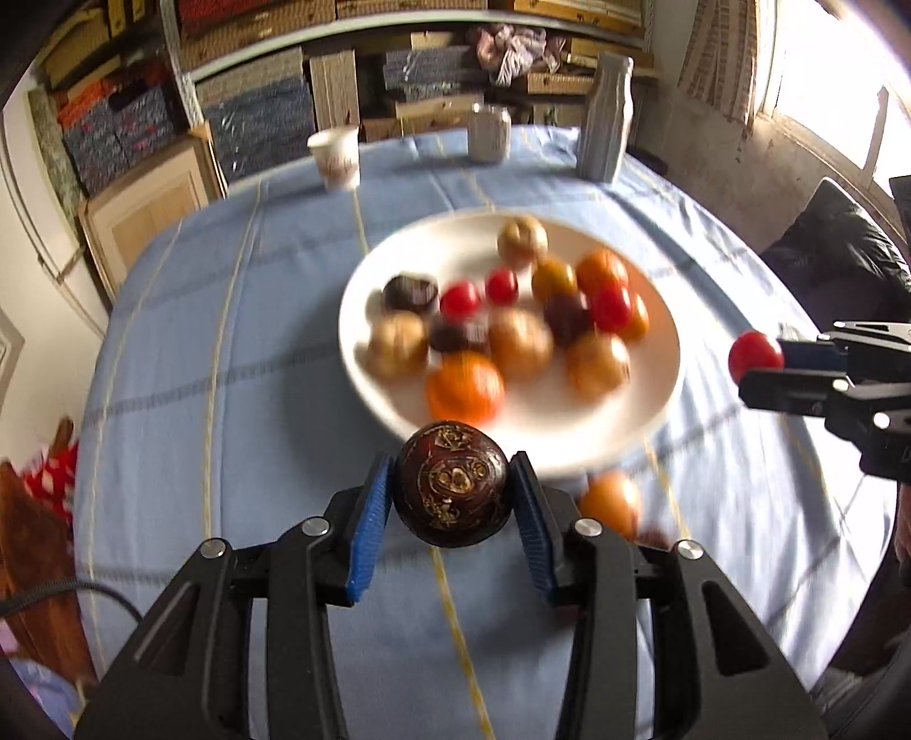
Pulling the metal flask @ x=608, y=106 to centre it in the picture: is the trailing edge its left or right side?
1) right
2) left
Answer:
1
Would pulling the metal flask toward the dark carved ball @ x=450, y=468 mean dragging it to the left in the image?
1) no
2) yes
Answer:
2
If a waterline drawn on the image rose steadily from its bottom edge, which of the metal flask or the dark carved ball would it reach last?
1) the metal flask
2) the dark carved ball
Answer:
1
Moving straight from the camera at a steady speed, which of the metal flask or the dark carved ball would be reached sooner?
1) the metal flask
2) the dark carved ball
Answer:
2
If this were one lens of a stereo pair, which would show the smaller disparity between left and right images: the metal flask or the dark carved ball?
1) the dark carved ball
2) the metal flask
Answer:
2
